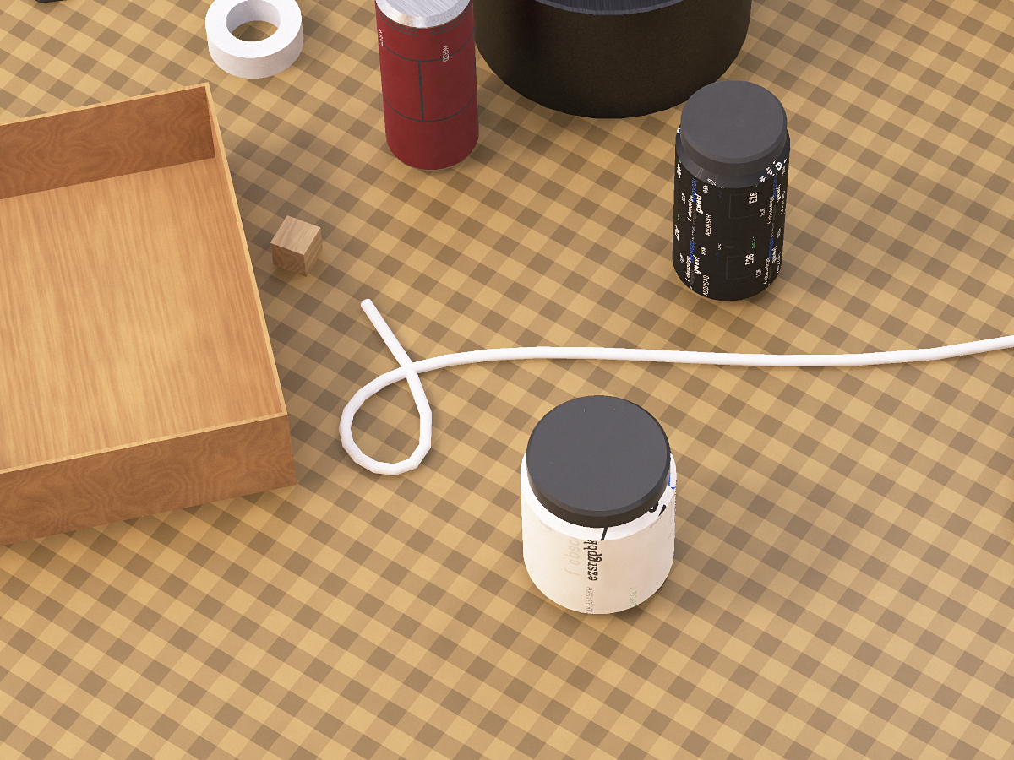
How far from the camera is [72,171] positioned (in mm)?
1990

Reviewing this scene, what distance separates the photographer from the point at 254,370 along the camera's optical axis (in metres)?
1.926

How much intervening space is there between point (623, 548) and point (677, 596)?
75 millimetres

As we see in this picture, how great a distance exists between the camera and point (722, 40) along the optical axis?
79.10 inches

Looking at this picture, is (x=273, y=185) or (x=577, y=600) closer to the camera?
(x=577, y=600)

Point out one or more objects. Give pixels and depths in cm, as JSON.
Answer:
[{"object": "block", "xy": [297, 246], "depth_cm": 195.1}]

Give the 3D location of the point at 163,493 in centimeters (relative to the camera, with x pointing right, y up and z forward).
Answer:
(-18.1, -6.0, 186.5)

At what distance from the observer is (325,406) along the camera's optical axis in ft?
6.284

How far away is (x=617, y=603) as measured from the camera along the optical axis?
1825 millimetres

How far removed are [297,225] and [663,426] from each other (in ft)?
0.774

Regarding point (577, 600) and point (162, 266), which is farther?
point (162, 266)

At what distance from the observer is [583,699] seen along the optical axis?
5.939ft

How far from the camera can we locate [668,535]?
71.29 inches

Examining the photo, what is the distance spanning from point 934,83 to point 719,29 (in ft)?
0.440

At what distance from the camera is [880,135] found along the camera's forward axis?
6.599ft

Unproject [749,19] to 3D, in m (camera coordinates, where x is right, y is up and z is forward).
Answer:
(0.142, 0.211, 2.060)

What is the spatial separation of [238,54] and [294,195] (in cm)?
9.6
